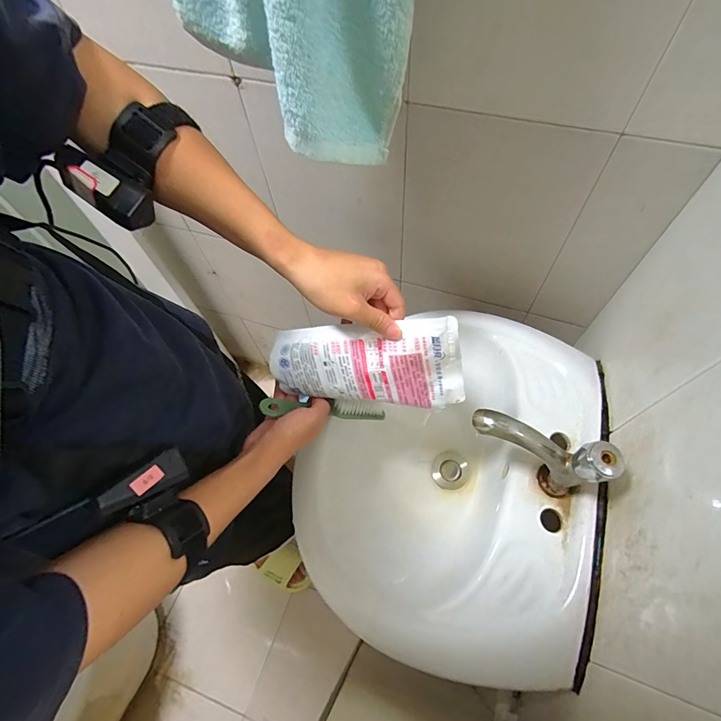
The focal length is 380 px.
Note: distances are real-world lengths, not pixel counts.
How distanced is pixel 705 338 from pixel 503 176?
0.999ft

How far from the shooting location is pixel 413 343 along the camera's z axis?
1.220ft

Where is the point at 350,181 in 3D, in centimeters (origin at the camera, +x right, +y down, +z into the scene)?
(-1.3, -27.8, 58.6)

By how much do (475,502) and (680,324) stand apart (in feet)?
1.155

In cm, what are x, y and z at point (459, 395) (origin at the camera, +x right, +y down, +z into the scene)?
(11.0, 3.8, 40.6)

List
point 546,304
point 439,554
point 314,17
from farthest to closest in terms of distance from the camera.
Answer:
point 546,304, point 439,554, point 314,17

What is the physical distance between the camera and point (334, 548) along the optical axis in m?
0.465

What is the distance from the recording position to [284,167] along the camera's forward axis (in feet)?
2.010

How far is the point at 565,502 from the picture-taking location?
458 mm

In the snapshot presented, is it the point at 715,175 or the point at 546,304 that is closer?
the point at 715,175

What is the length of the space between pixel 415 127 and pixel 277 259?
0.999ft

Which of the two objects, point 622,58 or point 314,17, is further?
point 622,58

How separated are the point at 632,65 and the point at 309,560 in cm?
63.9

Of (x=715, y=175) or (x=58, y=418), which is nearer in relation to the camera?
(x=58, y=418)

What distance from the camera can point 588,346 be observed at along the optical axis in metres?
0.593

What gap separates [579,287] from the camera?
58.9 centimetres

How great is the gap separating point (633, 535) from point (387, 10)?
504mm

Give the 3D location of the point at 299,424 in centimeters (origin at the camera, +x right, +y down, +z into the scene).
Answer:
(-6.6, 7.1, 41.5)

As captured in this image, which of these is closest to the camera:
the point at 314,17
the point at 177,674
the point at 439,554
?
the point at 314,17

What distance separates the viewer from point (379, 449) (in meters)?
0.591

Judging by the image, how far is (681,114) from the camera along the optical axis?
0.379 meters

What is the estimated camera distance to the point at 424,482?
601mm

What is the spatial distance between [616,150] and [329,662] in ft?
4.004
